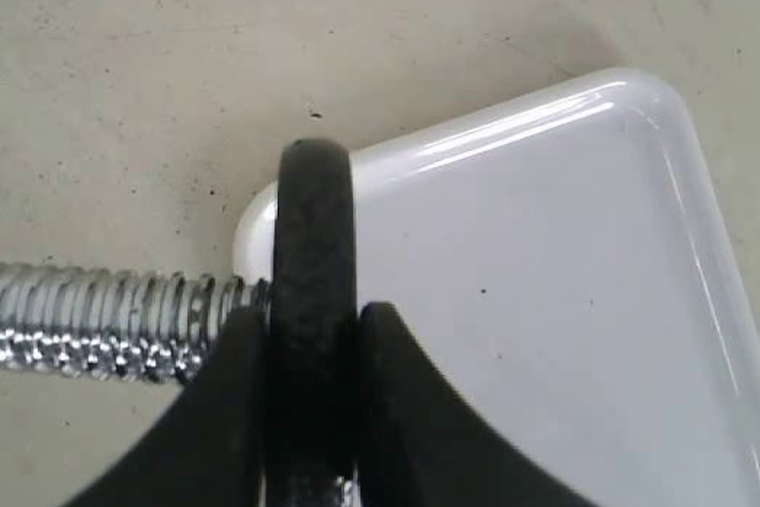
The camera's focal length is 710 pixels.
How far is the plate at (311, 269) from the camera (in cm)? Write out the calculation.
Actual size ~ 1.3 cm
Opposite edges: (267, 340), (356, 342)
Size in pixels = sqrt((356 - 267)**2 + (342 - 340)**2) = 89 px
Distance = focal length * actual size / size in pixels = 710 * 1.3 / 89 = 10.4 cm
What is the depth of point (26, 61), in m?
0.264
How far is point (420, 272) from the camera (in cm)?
28.5
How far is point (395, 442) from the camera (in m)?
0.077
